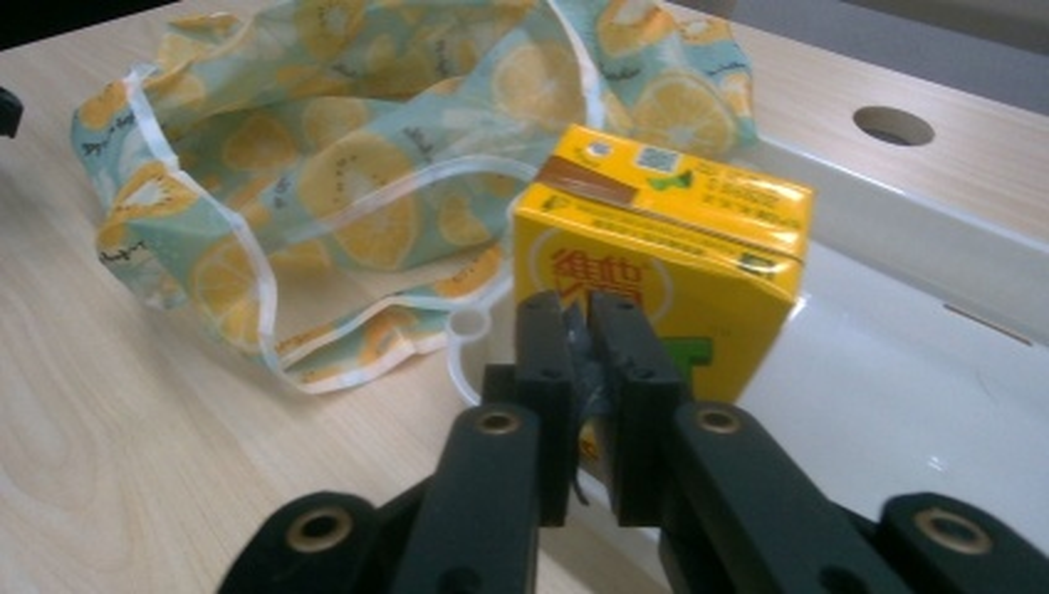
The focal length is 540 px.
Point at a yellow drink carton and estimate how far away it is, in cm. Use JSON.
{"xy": [664, 228], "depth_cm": 12.5}
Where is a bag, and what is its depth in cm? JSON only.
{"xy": [268, 194], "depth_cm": 21.6}
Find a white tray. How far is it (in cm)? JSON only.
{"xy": [896, 394], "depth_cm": 22.2}
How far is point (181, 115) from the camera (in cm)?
27.1
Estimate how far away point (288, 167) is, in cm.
32.0
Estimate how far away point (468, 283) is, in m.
0.253
